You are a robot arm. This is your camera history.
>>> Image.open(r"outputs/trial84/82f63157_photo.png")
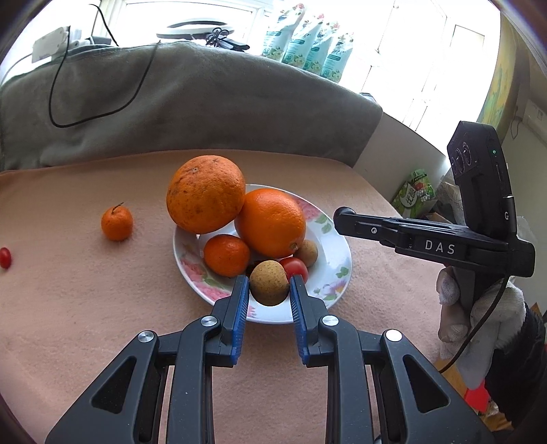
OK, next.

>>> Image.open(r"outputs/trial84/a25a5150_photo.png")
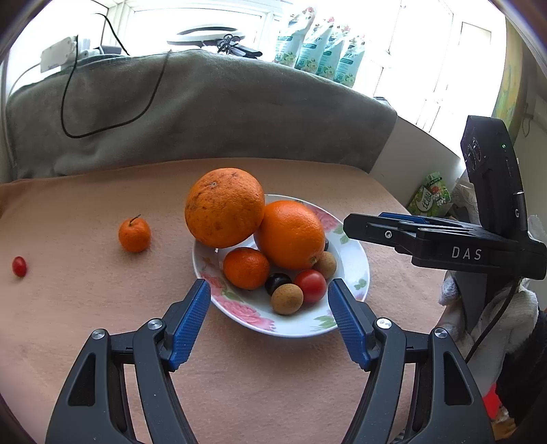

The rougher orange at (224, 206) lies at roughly 154 mm from the camera.
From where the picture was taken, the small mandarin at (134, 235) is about 178 mm away.
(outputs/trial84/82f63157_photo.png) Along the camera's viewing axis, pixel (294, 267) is 182 mm out.
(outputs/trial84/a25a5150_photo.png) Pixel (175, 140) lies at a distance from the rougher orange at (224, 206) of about 198 mm.
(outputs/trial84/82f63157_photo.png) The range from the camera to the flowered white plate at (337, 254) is 218 mm.
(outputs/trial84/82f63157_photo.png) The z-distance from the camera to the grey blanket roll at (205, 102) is 262 mm.
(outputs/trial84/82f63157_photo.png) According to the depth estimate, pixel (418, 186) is 629 mm from the camera.
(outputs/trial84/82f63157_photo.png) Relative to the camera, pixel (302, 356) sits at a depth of 70 mm.
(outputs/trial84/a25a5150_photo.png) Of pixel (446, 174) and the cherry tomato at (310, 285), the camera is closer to the cherry tomato at (310, 285).
